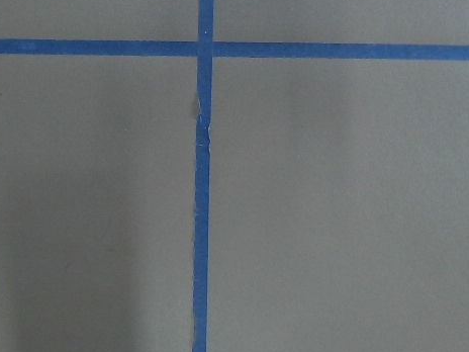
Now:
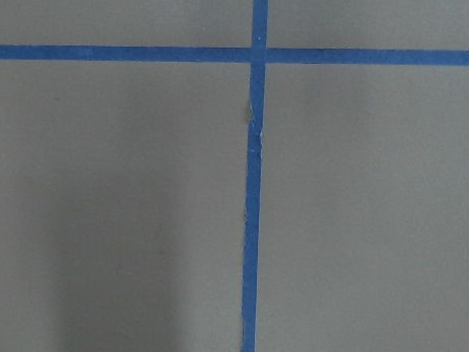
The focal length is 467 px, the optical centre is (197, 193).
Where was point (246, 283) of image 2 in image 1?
[197, 279]
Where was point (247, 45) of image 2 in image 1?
[193, 38]
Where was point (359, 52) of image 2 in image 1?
[304, 46]
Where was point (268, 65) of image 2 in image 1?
[215, 59]
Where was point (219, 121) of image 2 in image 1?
[167, 116]
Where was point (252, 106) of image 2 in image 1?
[199, 100]
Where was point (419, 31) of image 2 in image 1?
[363, 26]
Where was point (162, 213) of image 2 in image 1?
[110, 210]
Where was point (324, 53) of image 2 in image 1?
[271, 47]
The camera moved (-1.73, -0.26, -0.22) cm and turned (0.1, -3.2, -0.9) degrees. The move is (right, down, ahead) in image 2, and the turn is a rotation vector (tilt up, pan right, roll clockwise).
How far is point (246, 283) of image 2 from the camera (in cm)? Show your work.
Match in image 1: (197, 279)
Lens distortion: small
With the camera's turn undone = (197, 279) rotated by (-0.1, 3.2, 0.9) degrees = (222, 280)
Parallax in x = 222 - 246 = -24 px
Pixels from centre = 222 - 197 = 25 px
Depth = (focal length * move right - pixels from centre * move ahead) / parallax = (467 * (-1.73) - 25 * (-0.22)) / (-24) = (-807.91 - (-5.5)) / (-24) = -802.41 / (-24) = 33.4 cm
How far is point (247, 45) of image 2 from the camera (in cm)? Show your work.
Match in image 1: (193, 38)
Lens distortion: small
With the camera's turn undone = (193, 38) rotated by (-0.1, 3.2, 0.9) degrees = (222, 39)
Parallax in x = 222 - 247 = -25 px
Pixels from centre = 222 - 197 = 25 px
Depth = (focal length * move right - pixels from centre * move ahead) / parallax = (467 * (-1.73) - 25 * (-0.22)) / (-25) = (-807.91 - (-5.5)) / (-25) = -802.41 / (-25) = 32.1 cm
